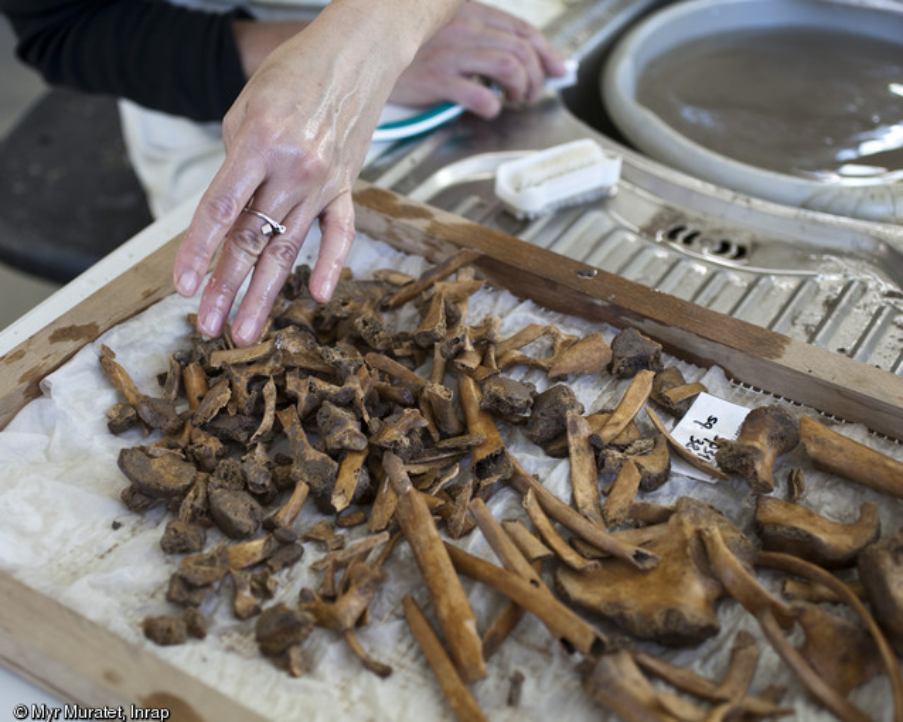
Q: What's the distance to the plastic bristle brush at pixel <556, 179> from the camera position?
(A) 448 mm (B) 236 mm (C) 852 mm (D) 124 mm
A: (C)
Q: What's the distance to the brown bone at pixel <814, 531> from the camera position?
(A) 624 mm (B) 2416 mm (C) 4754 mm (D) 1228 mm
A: (A)
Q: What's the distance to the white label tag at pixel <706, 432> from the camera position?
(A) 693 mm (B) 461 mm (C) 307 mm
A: (A)
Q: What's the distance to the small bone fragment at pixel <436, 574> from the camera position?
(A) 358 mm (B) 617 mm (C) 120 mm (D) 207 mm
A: (B)
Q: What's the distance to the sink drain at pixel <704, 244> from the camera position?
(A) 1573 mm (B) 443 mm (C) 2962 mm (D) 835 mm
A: (D)
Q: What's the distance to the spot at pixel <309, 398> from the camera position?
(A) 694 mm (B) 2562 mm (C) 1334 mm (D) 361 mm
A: (A)
